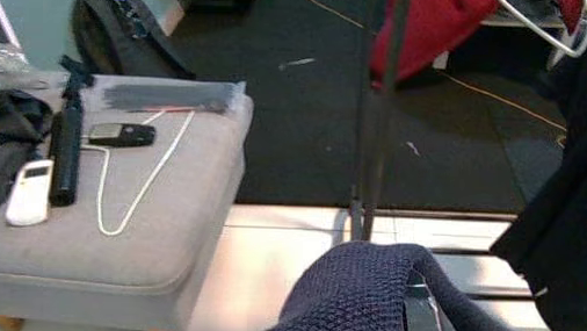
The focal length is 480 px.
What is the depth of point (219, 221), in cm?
92.5
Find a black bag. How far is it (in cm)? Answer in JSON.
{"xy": [120, 36], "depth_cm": 133.9}
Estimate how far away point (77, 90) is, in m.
0.931
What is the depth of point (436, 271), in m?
0.117
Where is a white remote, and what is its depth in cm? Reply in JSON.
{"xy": [29, 198], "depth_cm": 73.9}
